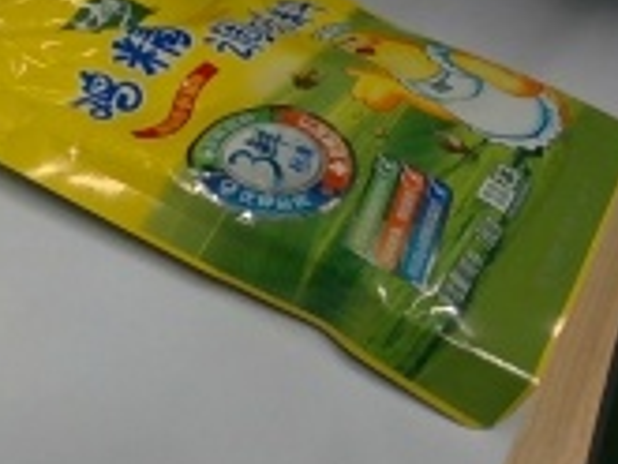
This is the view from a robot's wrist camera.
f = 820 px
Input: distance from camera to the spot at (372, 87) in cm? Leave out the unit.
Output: 24.4
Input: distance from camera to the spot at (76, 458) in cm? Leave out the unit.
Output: 15.7
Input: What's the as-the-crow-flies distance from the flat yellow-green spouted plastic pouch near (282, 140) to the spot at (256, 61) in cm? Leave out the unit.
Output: 3.5
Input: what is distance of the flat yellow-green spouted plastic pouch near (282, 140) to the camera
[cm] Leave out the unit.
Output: 22.1
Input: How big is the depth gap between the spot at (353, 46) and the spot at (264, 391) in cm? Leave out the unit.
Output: 7.5
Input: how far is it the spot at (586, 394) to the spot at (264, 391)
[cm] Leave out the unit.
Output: 9.8
